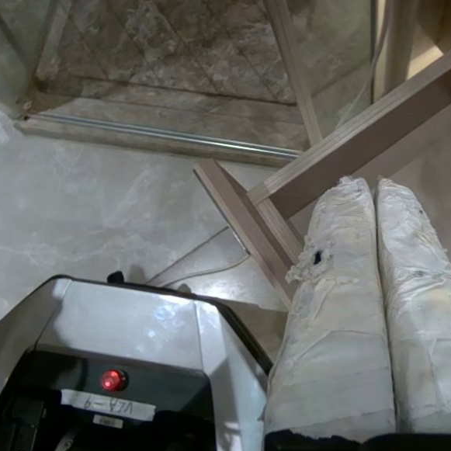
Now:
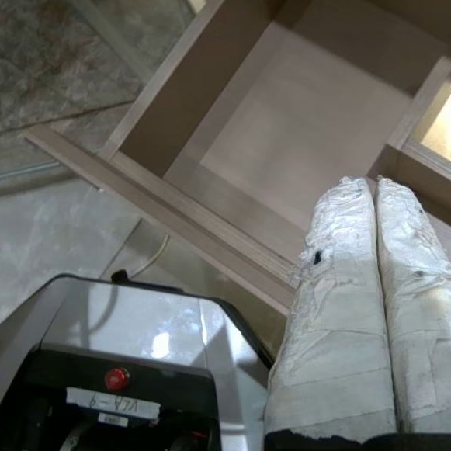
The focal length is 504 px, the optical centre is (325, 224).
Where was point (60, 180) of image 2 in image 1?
[173, 152]
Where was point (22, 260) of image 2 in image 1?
[111, 215]
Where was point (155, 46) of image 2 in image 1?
[325, 79]
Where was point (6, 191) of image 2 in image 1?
[120, 143]
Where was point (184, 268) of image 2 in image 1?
[259, 285]
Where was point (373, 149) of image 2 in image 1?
out of view
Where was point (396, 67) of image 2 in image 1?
out of view
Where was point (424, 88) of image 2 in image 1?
out of view
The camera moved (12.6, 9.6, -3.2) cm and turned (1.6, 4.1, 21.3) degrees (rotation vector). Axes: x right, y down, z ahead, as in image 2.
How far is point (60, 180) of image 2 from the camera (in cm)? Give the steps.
In image 1: (173, 152)
Lens distortion: small
Without the rotation = (173, 152) rotated by (-1.6, -4.1, -21.3) degrees = (120, 233)
Disparity in x = 120 - 60 = 60 px
Pixels from centre = 120 - 325 = -205 px
Depth = (focal length · move right - pixels from centre · move ahead) / disparity = (504 · 12.6 - (-205) · (-3.2)) / 60 = (6350.4 - 656) / 60 = 5694.4 / 60 = 94.9 cm
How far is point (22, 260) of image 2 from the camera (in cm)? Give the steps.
In image 1: (111, 215)
Lens distortion: small
Without the rotation = (111, 215) rotated by (-1.6, -4.1, -21.3) degrees = (82, 317)
Disparity in x = 82 - 22 = 60 px
Pixels from centre = 82 - 325 = -243 px
Depth = (focal length · move right - pixels from centre · move ahead) / disparity = (504 · 12.6 - (-243) · (-3.2)) / 60 = (6350.4 - 777.6) / 60 = 5572.8 / 60 = 92.9 cm
